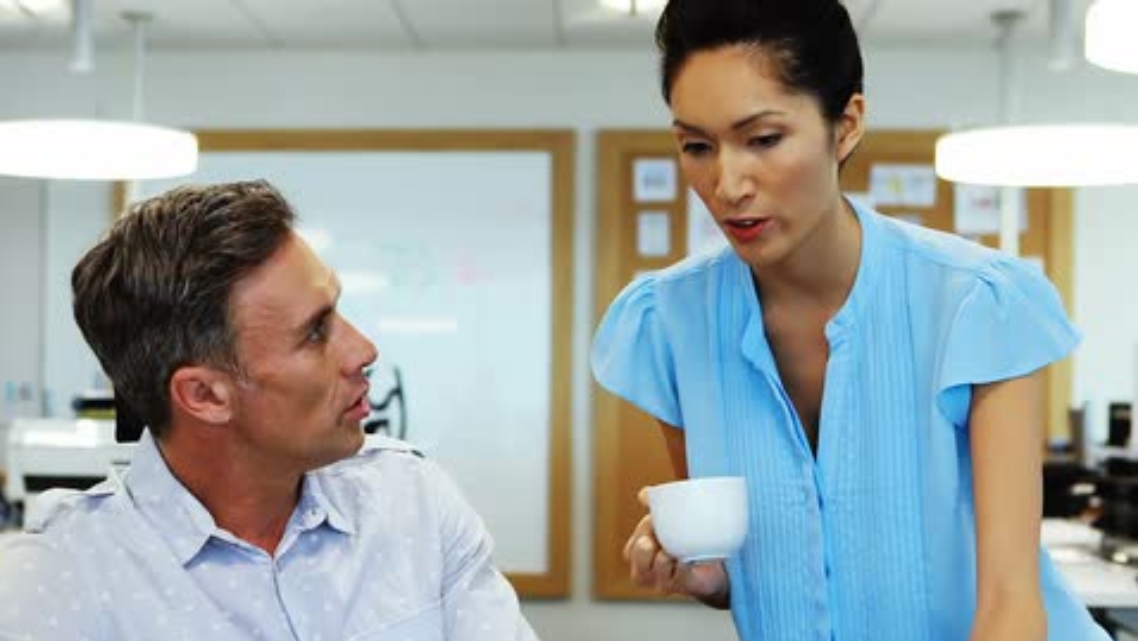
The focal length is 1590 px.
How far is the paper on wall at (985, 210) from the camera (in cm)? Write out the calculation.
Endpoints: (954, 210), (1026, 210)
Real size ≈ 28.0 cm
Apparent size = 1026 - 954 = 72 px
Distance = focal length × real size / apparent size = 1590 × 28.0 / 72 = 618.3 cm
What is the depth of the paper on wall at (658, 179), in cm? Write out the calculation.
Endpoints: (631, 180), (678, 180)
Real size ≈ 18.1 cm
Apparent size = 678 - 631 = 47 px
Distance = focal length × real size / apparent size = 1590 × 18.1 / 47 = 612.3 cm
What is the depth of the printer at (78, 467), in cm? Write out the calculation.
Endpoints: (3, 452), (133, 452)
Real size ≈ 28.4 cm
Apparent size = 133 - 3 = 130 px
Distance = focal length × real size / apparent size = 1590 × 28.4 / 130 = 347.4 cm
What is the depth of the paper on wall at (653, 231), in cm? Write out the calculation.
Endpoints: (653, 211), (653, 257)
Real size ≈ 18.3 cm
Apparent size = 257 - 211 = 46 px
Distance = focal length × real size / apparent size = 1590 × 18.3 / 46 = 632.5 cm
